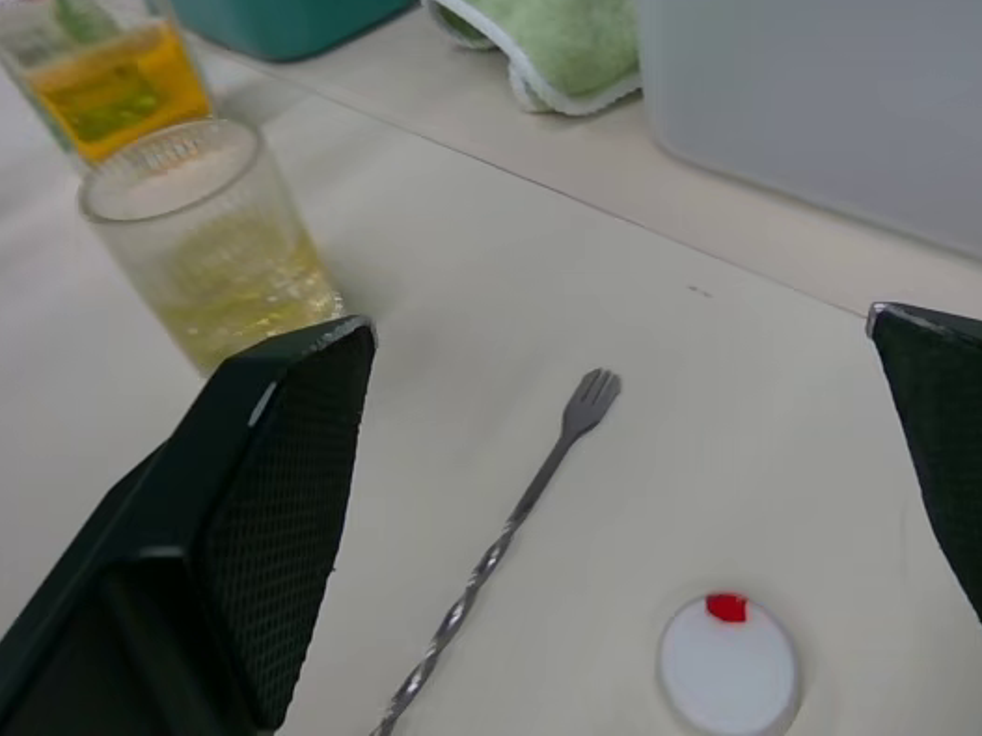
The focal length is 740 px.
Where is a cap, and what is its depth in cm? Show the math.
Position in the image: (727, 662)
Opposite edges: (658, 664), (798, 664)
Apparent size = 798 - 658 = 140 px
Actual size: about 3.6 cm
Depth = focal length * actual size / apparent size = 740 * 3.6 / 140 = 19.0 cm
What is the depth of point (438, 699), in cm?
20.5
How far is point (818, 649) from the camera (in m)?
0.200
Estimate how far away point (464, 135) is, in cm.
42.8
